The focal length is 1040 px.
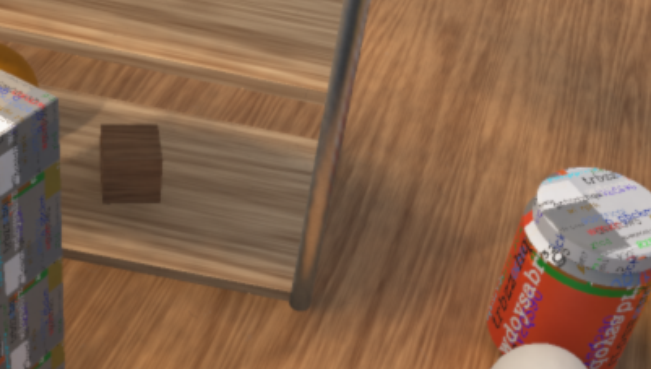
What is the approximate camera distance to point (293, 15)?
62.1cm

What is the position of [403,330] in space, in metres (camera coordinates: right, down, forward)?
(0.050, 0.094, 0.658)

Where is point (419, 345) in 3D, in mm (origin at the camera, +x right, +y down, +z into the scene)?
(60, 102, 650)

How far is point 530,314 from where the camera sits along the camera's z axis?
616mm

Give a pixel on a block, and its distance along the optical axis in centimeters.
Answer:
(130, 164), 68.0 centimeters

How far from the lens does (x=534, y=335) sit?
62.0 centimetres

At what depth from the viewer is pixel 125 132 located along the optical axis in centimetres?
69.8

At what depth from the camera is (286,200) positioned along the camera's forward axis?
2.388 feet

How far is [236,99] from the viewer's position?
82.8cm

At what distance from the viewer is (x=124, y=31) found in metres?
0.579

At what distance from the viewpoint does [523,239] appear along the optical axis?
0.610 metres
